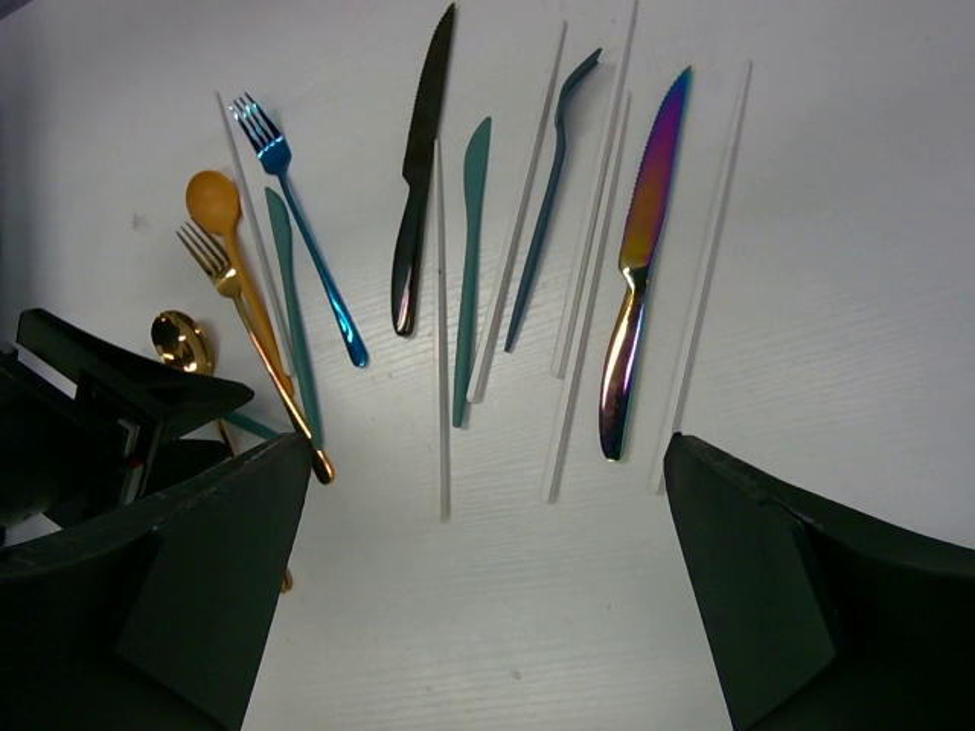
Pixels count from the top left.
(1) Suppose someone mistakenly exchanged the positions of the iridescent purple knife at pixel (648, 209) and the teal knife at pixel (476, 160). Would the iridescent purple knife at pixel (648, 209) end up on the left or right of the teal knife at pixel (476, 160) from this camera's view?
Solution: left
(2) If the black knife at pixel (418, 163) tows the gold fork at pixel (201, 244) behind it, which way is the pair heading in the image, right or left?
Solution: right
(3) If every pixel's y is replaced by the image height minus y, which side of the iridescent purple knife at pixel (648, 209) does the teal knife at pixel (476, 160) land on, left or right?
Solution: left
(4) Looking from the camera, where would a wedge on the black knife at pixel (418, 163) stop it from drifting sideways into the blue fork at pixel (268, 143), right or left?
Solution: left
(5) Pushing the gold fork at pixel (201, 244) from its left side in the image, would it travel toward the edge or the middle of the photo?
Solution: the middle
